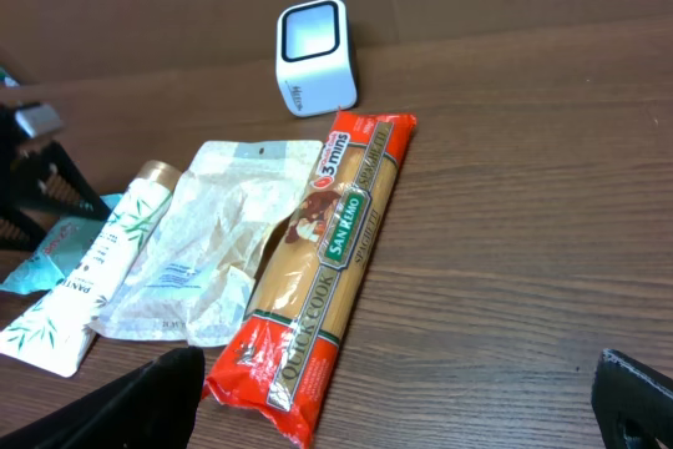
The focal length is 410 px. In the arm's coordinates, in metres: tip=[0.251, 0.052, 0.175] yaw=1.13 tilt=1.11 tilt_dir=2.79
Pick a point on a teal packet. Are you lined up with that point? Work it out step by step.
Teal packet: at (51, 263)
Where the gripper would land, going straight down: below the image
Error right in the image: about -0.368 m
Error up in the image: about 0.175 m
Image right, in the arm's axes = (cos(yaw), sin(yaw)) = (cos(1.13), sin(1.13)) = (0.427, 0.904)
Image up, in the arm's axes = (-sin(yaw), cos(yaw)) = (-0.904, 0.427)
Move = error right * image right + error up * image up = -0.368 * (0.427, 0.904) + 0.175 * (-0.904, 0.427) = (-0.315, -0.258) m
Goal = tip + move = (0.251, 0.052) + (-0.315, -0.258) = (-0.064, -0.206) m
Distance to move = sqrt((-0.315)^2 + (-0.258)^2) = 0.407 m
Lined up (within 0.02 m)? 0.407 >= 0.02, so no
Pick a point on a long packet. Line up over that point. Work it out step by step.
Long packet: at (272, 368)
Where the gripper would land, going straight down: below the image
Error right in the image: about -0.113 m
Error up in the image: about 0.059 m
Image right, in the arm's axes = (cos(yaw), sin(yaw)) = (cos(1.13), sin(1.13)) = (0.427, 0.904)
Image up, in the arm's axes = (-sin(yaw), cos(yaw)) = (-0.904, 0.427)
Move = error right * image right + error up * image up = -0.113 * (0.427, 0.904) + 0.059 * (-0.904, 0.427) = (-0.102, -0.077) m
Goal = tip + move = (0.251, 0.052) + (-0.102, -0.077) = (0.149, -0.025) m
Distance to move = sqrt((-0.102)^2 + (-0.077)^2) = 0.128 m
Lined up before the move (within 0.02 m)? 0.128 >= 0.02, so no
